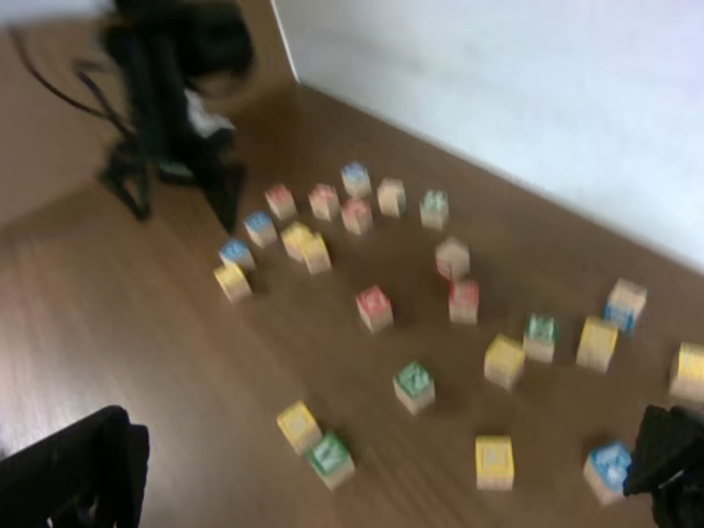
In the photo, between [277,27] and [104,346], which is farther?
[277,27]

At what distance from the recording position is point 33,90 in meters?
0.799

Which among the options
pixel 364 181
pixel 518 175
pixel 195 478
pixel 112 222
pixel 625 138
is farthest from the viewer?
pixel 112 222

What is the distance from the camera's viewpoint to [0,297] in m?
0.721

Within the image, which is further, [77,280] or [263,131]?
[263,131]

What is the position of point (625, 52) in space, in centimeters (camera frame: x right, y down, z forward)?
(27.7, -21.5, 46.8)

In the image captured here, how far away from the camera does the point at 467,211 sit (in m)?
0.670

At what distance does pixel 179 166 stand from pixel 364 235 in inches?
11.10

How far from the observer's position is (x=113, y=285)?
0.694 meters

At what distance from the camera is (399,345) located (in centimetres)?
53.6

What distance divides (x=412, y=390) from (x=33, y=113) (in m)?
0.791

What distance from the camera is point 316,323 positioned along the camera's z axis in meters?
0.579

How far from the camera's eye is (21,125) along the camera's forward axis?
0.812m

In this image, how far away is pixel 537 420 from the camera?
44.7 centimetres

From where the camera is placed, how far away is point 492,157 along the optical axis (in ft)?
2.337

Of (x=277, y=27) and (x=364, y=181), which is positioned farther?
(x=277, y=27)

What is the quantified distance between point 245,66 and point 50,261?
19.66 inches

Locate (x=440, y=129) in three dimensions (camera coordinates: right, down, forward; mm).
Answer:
(146, -220, 773)

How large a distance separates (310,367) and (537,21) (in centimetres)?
46.8

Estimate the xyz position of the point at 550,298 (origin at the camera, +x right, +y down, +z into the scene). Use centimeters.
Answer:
(23.0, 4.0, 54.2)

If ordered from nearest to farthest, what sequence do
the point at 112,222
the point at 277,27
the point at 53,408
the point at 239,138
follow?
the point at 53,408 < the point at 112,222 < the point at 239,138 < the point at 277,27

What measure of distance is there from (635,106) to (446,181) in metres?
0.286

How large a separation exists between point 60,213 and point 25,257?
11.0 cm
